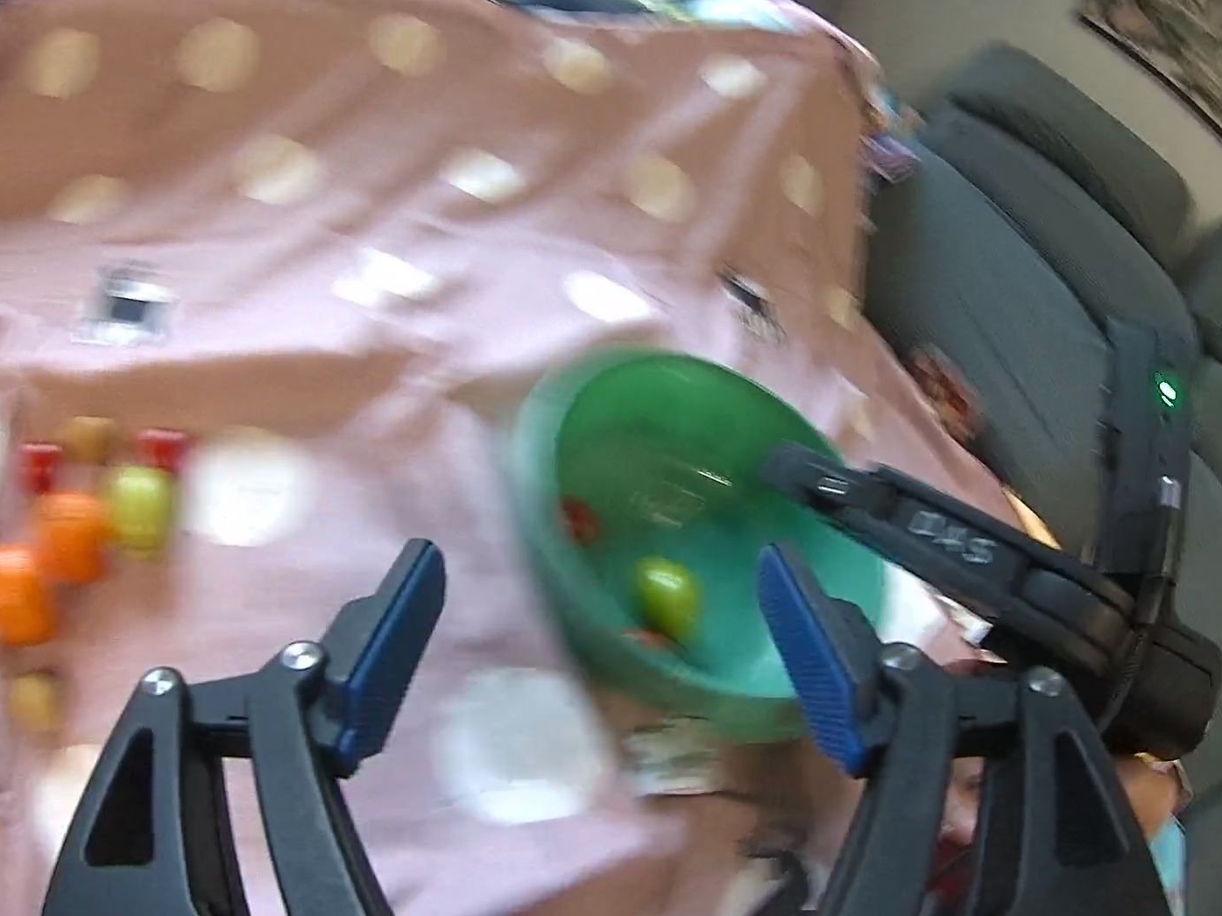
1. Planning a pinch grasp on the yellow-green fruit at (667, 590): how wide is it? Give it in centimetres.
Approx. 3.0 centimetres.
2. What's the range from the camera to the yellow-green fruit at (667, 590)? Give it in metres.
Approx. 0.254 metres.
